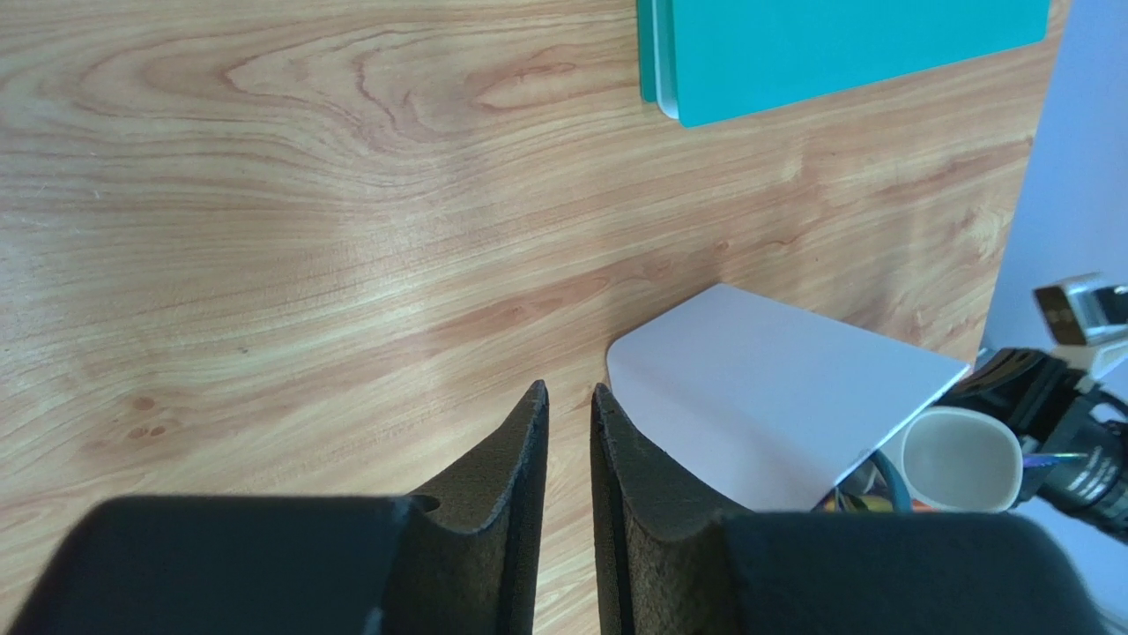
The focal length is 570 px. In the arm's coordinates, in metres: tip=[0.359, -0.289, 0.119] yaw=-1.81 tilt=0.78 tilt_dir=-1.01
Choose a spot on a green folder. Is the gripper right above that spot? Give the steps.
Green folder: pixel (738, 56)
Going straight down, the gripper lands at: (422, 294)
Error right in the image ≈ 0.147 m
Error up in the image ≈ 0.095 m
Image right, in the arm's axes = (cos(yaw), sin(yaw)) = (cos(-1.81), sin(-1.81)) = (-0.237, -0.972)
Image up, in the arm's axes = (-sin(yaw), cos(yaw)) = (0.972, -0.237)
Move = error right × image right + error up × image up = 0.147 × (-0.237, -0.972) + 0.095 × (0.972, -0.237) = (0.058, -0.165) m
New position = tip + move = (0.359, -0.289) + (0.058, -0.165) = (0.417, -0.454) m
Distance to move = √(0.058² + (-0.165)²) = 0.175 m
Lined up (within 0.02 m)? 0.175 ≥ 0.02, so no
